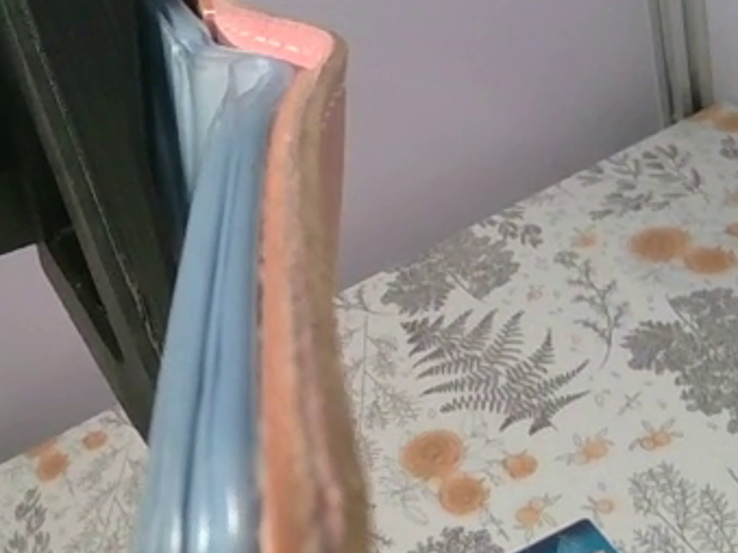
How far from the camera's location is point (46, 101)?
0.109 metres

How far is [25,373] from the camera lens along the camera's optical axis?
2.411ft

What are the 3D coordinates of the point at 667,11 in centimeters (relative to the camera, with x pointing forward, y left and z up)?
(81.3, -23.5, 21.3)

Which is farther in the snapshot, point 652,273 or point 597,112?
point 597,112

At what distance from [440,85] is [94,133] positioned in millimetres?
683

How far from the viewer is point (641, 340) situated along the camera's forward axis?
644 mm

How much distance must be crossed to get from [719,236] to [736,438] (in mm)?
189

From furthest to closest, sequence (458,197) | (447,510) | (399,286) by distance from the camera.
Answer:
(458,197), (399,286), (447,510)

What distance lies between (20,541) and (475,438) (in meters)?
0.334

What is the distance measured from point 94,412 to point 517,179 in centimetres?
41.5

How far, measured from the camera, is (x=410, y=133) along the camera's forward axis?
78.0cm

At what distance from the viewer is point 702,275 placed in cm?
67.6

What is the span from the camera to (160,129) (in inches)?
4.50

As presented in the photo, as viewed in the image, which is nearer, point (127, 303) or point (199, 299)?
point (199, 299)

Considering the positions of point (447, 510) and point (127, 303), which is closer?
point (127, 303)

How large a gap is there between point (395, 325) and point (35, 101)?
0.618 meters

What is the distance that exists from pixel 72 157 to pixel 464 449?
523 millimetres

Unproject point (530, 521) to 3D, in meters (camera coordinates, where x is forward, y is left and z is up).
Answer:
(0.551, -0.090, -0.141)

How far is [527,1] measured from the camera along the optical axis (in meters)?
0.771

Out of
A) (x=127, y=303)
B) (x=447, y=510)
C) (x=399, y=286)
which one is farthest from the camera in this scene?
(x=399, y=286)

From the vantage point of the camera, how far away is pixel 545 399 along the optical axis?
624mm

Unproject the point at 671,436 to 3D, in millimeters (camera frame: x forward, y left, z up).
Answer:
(576, -173, -94)

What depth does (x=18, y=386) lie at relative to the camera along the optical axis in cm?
73.8
